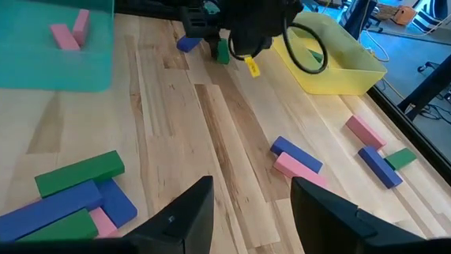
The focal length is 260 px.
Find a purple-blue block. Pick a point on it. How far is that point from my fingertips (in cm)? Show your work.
Where the fingertips would meet: at (260, 186), depth ≈ 10.9 cm
Purple-blue block: at (381, 168), depth ≈ 40.6 cm
Ahead = object depth − fingertip depth = 40.6 − 10.9 = 29.7 cm
Right of the fingertips ≈ 22.1 cm
Down from the fingertips ≈ 2.3 cm
Distance = √(ahead² + right² + down²) = √(29.7² + 22.1² + 2.3²) = 37.1 cm
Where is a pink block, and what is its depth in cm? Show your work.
Location: (357, 125)
Edge pixels: (350, 119), (380, 147)
Span in pixels = √((380 − 350)² + (147 − 119)²) = 41 px
Real span ≈ 7.1 cm
Depth = focal length × real span / span in pixels = 260 × 7.1 / 41 = 45.0 cm
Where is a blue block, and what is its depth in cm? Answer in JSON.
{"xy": [30, 217], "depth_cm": 20.9}
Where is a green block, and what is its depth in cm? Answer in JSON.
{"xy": [99, 168], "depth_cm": 25.6}
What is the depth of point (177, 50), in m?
0.490
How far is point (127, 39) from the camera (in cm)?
46.8
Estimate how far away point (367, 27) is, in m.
3.940
